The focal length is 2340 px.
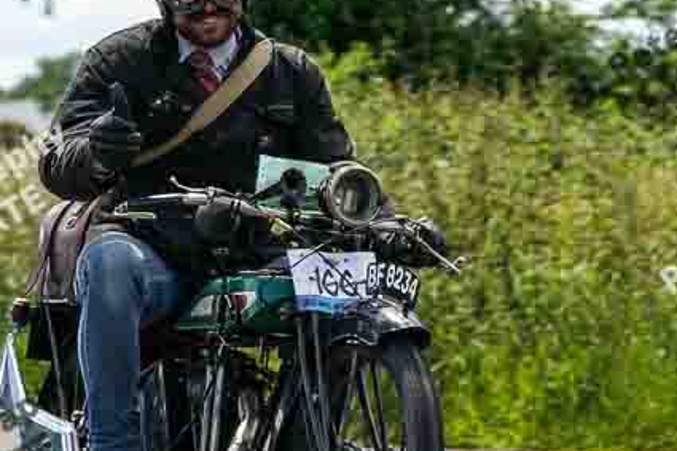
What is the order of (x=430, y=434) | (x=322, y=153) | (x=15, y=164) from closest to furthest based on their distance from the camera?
(x=430, y=434) → (x=322, y=153) → (x=15, y=164)

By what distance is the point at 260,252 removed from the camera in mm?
7404

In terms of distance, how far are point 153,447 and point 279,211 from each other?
95cm

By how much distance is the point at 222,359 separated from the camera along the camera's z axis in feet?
23.8

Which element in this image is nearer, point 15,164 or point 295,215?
point 295,215

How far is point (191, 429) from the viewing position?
293 inches

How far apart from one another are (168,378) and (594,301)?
6.16 metres

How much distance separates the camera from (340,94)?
55.0 ft

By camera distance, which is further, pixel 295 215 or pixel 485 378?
pixel 485 378

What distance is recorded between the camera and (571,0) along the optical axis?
68.7 feet

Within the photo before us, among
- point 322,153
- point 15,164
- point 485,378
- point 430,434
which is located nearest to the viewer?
point 430,434

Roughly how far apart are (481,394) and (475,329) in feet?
1.66

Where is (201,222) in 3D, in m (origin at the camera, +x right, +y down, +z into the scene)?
(-0.42, -0.01, 7.10)

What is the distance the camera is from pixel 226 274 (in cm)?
731

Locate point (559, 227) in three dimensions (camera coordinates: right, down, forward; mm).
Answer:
(1334, 10, 14060)

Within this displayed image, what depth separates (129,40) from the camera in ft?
24.8

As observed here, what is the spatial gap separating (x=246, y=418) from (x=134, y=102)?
1.12 m

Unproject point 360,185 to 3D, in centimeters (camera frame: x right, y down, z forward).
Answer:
(7, -12, 706)

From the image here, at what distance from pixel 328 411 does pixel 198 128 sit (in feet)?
3.62

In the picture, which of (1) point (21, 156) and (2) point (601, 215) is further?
(1) point (21, 156)

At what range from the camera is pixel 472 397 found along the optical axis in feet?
44.0

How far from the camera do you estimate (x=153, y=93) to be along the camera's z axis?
7.51m

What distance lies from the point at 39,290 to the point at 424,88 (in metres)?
9.32
